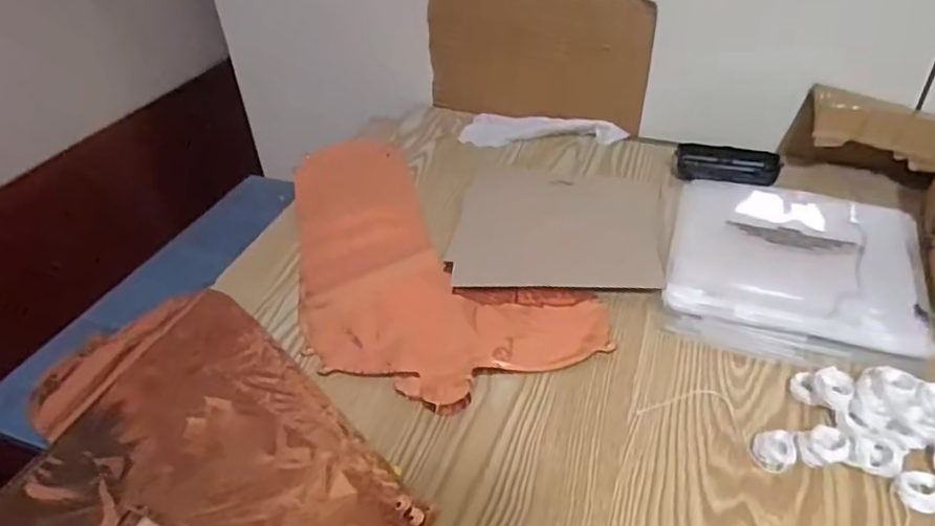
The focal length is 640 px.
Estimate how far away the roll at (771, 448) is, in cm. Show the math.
Edges: (751, 451), (797, 451)
Actual size: about 3.2 cm
Size in pixels = 797 - 751 = 46 px
Depth = focal length * actual size / size in pixels = 640 * 3.2 / 46 = 44.5 cm
